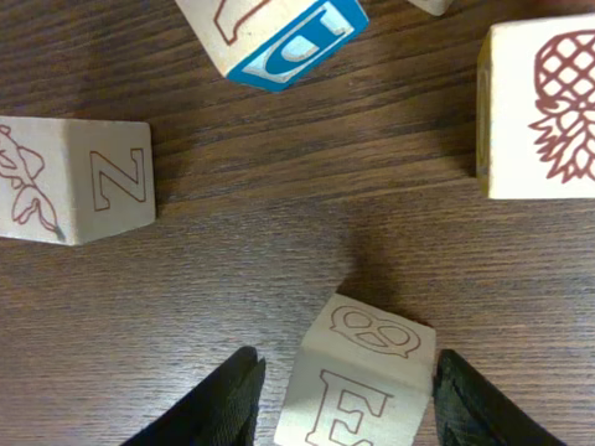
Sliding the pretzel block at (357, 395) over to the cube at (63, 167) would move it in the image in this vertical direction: up.
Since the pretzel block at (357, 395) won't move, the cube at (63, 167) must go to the right in the image to meet it.
